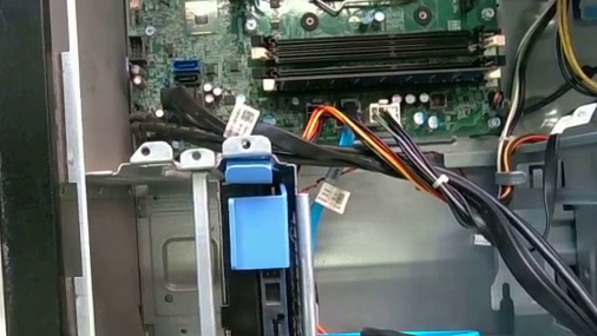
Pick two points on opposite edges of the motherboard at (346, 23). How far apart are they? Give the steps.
Real span ≈ 24.3 cm
Edges: (129, 23), (497, 23)
Apparent span = 497 − 129 = 368 px
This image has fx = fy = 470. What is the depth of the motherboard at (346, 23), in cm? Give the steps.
Distance = focal length × real span ÷ apparent span = 470 × 24.3 ÷ 368 = 31.0 cm
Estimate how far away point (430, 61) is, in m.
0.299
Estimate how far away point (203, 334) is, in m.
0.171
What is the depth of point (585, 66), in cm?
31.6
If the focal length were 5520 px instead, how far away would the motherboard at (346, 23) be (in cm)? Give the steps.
Distance = focal length × real span ÷ apparent span = 5520 × 24.3 ÷ 368 = 364.5 cm
